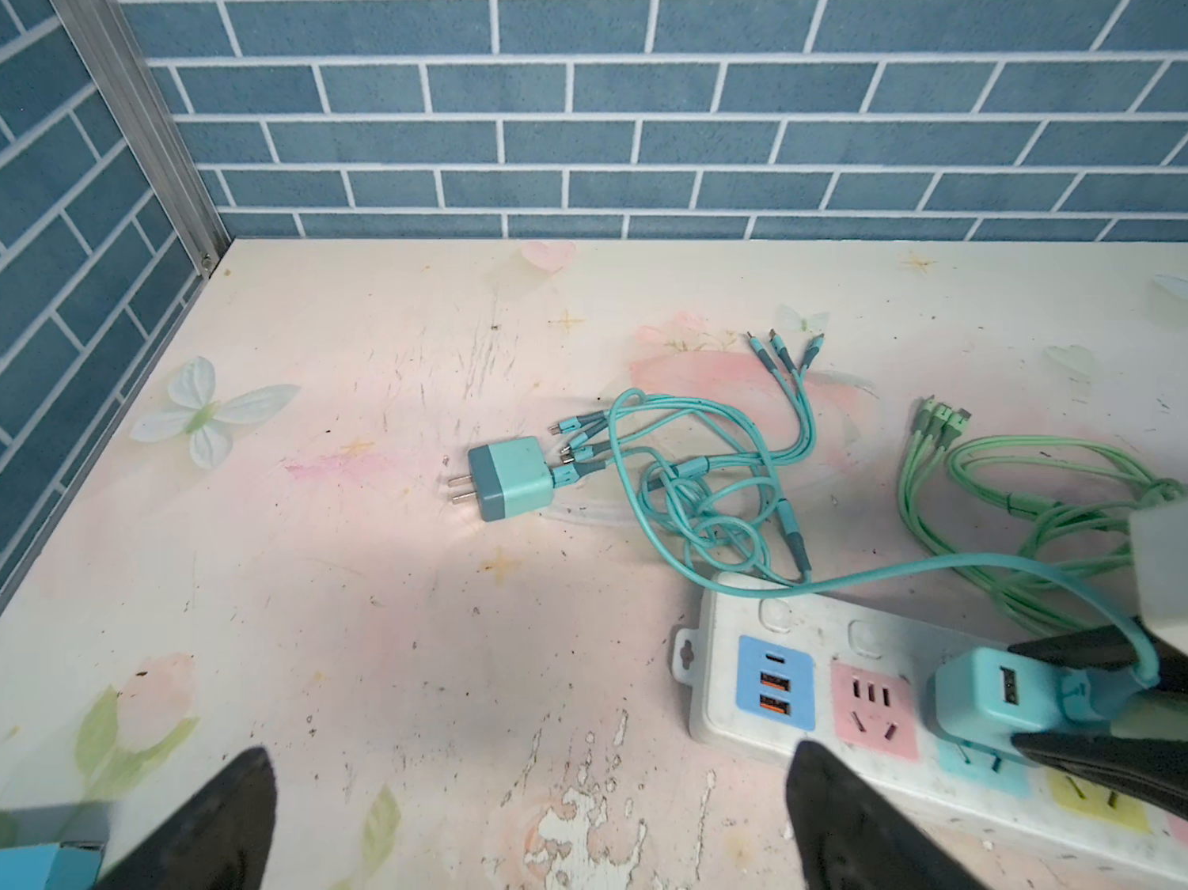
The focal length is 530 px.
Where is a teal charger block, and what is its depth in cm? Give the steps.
Pixel: (998, 690)
Edge pixels: (988, 746), (1013, 653)
Apparent size = √((1013 - 988)² + (746 - 653)²) = 96 px
Actual size ≈ 3.5 cm
Distance from the camera = focal length × actual size / apparent size = 530 × 3.5 / 96 = 19.3 cm
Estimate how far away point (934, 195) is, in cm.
50.7
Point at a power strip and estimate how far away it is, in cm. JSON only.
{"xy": [808, 667], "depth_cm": 24.8}
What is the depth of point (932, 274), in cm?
47.4
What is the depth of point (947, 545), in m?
0.320
